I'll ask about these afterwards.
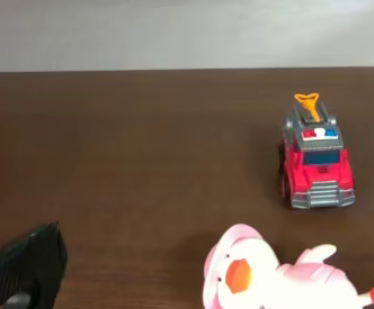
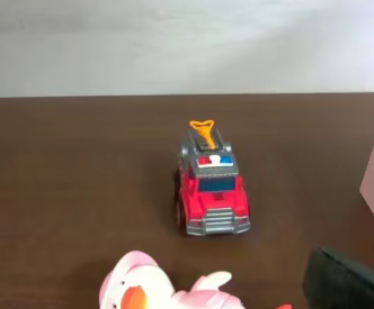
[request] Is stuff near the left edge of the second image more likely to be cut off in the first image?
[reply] No.
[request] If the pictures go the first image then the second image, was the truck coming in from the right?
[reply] Yes.
